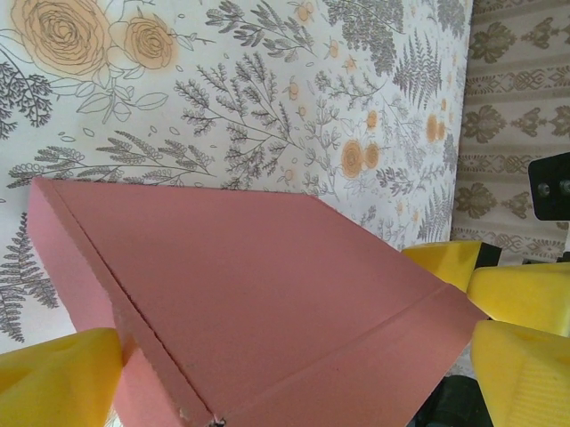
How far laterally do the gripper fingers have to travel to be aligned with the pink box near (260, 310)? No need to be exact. left 11 mm
